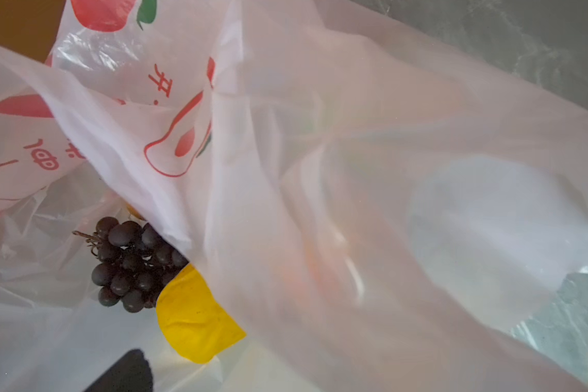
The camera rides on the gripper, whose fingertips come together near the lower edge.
Q: how much to nudge the hand left or right for the yellow fruit at (x=195, y=320)
Report lengths in centimeters. No need to be exact.
A: Left: 9 cm
Q: How far should the end effector advance along its axis to be level with the yellow fruit at (x=195, y=320)? Report lengths in centimeters. No need to be exact.
A: Roughly 11 cm
